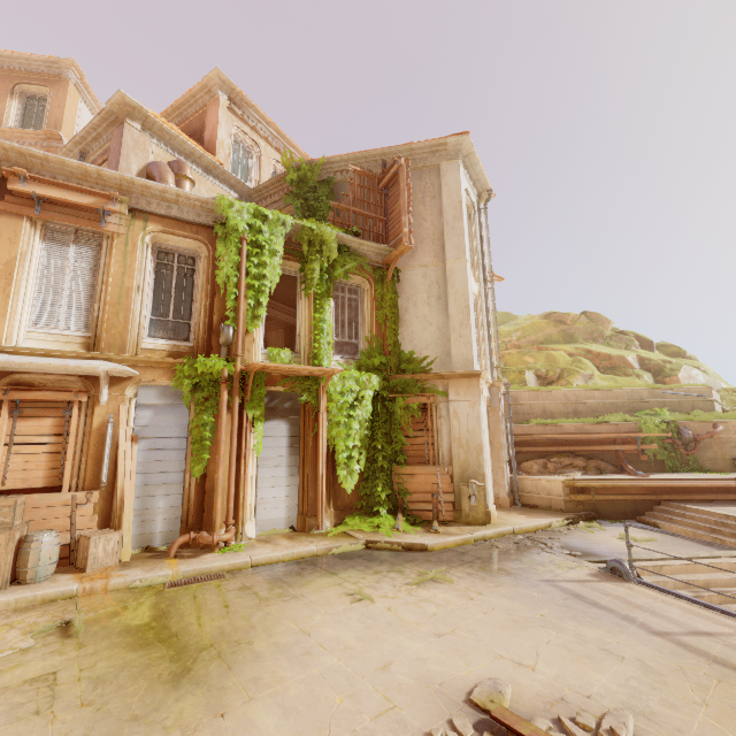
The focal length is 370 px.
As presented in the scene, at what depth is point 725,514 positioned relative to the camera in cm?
972

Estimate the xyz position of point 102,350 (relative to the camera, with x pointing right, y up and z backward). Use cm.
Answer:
(-626, 42, -870)

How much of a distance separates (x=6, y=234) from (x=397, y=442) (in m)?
11.1

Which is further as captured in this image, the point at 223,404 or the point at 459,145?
the point at 459,145

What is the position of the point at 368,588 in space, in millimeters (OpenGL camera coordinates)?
(10, -4011, -6703)

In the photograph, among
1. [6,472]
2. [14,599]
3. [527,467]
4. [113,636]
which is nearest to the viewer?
[113,636]

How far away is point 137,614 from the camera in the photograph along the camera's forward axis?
19.1ft

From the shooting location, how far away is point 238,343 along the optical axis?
9633 millimetres

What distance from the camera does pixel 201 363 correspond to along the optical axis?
9.38 metres

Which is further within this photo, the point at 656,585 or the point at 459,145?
the point at 459,145

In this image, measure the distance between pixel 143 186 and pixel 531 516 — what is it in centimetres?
1447

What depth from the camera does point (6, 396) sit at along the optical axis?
7.66 meters

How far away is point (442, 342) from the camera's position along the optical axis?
40.3ft

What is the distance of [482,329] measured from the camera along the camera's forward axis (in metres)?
14.2

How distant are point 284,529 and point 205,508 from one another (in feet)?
7.53

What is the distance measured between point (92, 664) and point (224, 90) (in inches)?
726

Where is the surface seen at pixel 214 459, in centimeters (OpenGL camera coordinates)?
(-384, -228, -920)

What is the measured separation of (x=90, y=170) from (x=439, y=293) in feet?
33.1

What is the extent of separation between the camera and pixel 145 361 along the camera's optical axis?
29.4 ft

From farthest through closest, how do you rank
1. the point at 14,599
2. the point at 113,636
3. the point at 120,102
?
the point at 120,102 → the point at 14,599 → the point at 113,636

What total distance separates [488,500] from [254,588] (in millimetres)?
6968

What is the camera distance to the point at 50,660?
4.62 m

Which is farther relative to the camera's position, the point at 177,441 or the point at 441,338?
the point at 441,338
